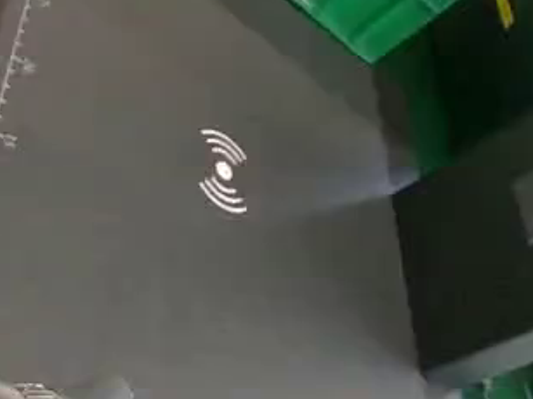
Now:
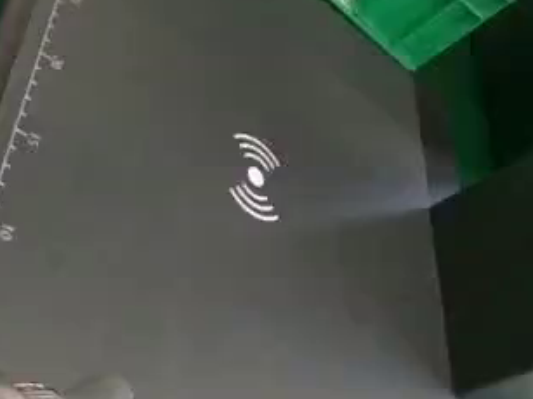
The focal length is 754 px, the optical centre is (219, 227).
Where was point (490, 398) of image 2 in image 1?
[455, 375]
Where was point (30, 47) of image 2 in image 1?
[3, 48]
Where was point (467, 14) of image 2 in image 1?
[422, 7]
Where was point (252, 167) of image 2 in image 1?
[220, 161]
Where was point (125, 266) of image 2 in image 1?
[103, 259]
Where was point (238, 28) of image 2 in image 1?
[202, 27]
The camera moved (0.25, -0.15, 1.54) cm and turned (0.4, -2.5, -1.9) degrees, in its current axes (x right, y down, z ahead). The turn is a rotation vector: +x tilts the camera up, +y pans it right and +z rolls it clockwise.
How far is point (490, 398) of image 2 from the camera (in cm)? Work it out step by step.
Match in image 1: (455, 375)
Lens distortion: small
With the camera's turn undone = (455, 375) rotated by (-0.4, 2.5, 1.9) degrees = (487, 391)
Disparity in y = 391 - 398 = -7 px, too small to triangulate
Depth by eye ~ 47.6 cm
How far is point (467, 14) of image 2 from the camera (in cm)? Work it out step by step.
Match in image 1: (422, 7)
Lens distortion: small
With the camera's turn undone = (422, 7) rotated by (-0.4, 2.5, 1.9) degrees = (464, 17)
Disparity in x = 464 - 467 = -3 px, too small to triangulate
Depth by eye ~ 65.8 cm
